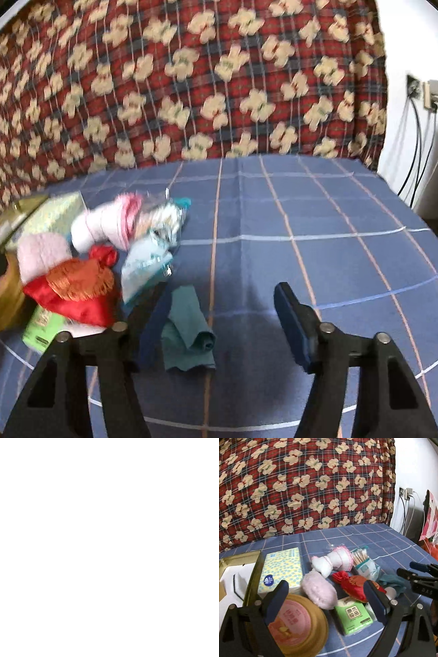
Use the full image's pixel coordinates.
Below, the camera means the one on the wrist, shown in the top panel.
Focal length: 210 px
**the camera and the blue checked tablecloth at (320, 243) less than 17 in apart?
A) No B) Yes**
B)

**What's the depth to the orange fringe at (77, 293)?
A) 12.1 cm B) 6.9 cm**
A)

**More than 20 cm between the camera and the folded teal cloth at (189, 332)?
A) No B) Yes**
A)

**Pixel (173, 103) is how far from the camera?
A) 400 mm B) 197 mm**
A)

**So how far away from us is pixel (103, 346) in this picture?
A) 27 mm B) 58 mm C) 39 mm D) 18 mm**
B)

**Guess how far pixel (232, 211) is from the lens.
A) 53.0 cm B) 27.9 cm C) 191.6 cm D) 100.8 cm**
B)

